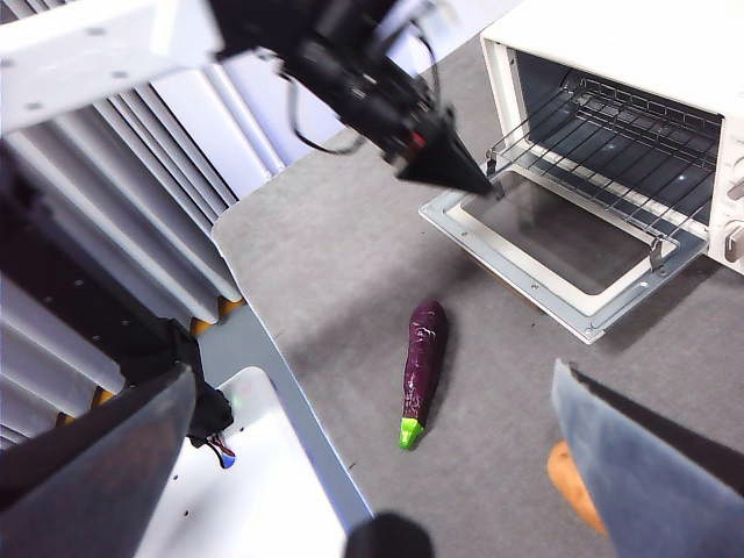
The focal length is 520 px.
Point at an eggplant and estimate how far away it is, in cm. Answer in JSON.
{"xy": [421, 370], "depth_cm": 55.7}
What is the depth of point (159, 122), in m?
1.39
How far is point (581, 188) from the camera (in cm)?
62.2
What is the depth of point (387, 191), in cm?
80.3
